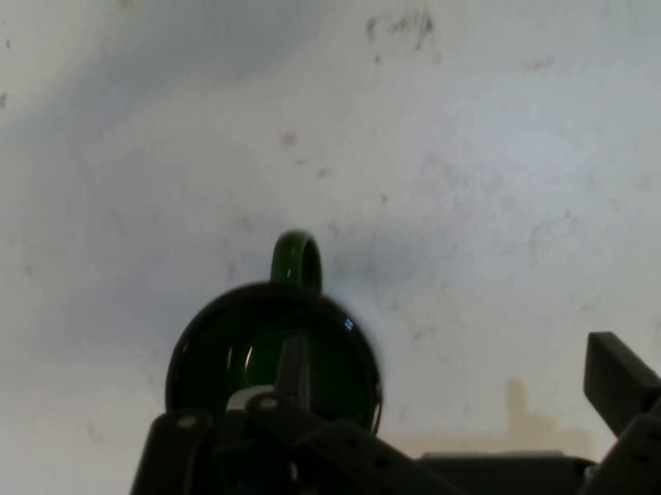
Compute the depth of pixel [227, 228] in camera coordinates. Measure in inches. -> 13.5 inches
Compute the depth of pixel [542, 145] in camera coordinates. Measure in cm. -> 31.2 centimeters
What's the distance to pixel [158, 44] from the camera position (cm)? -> 35.6 centimeters
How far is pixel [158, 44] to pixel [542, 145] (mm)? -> 217 millimeters
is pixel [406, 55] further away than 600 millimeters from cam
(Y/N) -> N
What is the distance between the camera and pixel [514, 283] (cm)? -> 31.2 centimeters
